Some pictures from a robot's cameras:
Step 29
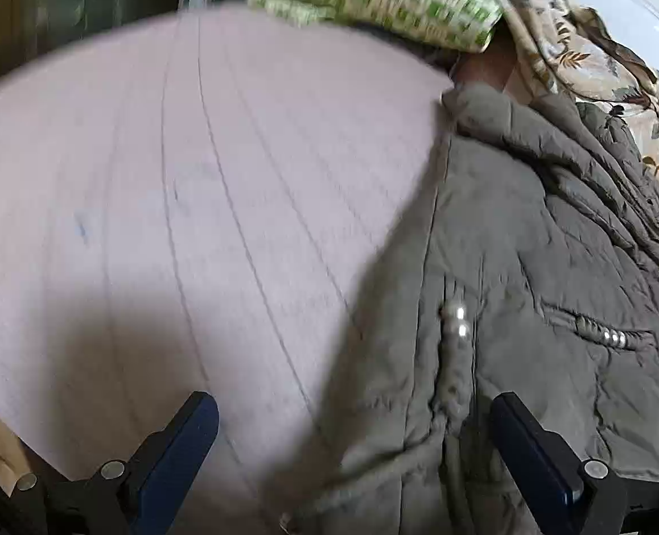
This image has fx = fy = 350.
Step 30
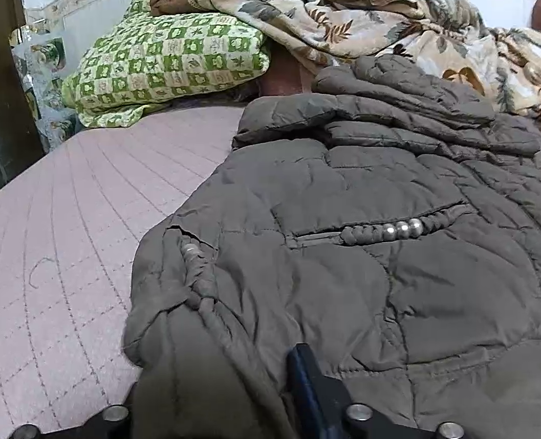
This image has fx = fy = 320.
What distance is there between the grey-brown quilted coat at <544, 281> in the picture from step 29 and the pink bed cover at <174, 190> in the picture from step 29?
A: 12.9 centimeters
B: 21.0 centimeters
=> B: 21.0 centimeters
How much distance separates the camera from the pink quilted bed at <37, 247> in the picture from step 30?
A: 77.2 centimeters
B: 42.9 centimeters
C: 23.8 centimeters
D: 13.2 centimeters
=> C: 23.8 centimeters
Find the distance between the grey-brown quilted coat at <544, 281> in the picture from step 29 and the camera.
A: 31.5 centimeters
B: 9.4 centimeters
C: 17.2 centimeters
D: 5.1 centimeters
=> C: 17.2 centimeters
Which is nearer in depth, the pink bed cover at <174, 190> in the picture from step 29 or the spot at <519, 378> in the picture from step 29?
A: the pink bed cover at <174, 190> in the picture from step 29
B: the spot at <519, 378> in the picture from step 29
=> B: the spot at <519, 378> in the picture from step 29
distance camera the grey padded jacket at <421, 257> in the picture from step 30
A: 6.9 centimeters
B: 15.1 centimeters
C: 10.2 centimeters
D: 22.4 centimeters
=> B: 15.1 centimeters
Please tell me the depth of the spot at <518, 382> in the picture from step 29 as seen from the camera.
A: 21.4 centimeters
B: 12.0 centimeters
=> B: 12.0 centimeters
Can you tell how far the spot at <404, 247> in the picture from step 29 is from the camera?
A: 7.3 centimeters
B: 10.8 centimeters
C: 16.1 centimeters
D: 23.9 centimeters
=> C: 16.1 centimeters
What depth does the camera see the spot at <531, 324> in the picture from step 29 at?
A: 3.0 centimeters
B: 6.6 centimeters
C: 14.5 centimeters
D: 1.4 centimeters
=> C: 14.5 centimeters
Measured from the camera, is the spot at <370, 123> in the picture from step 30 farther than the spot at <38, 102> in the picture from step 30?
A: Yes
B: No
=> B: No
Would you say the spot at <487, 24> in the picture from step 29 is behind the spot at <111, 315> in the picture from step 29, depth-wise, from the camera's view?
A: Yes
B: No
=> A: Yes
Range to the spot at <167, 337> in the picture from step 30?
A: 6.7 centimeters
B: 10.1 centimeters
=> B: 10.1 centimeters
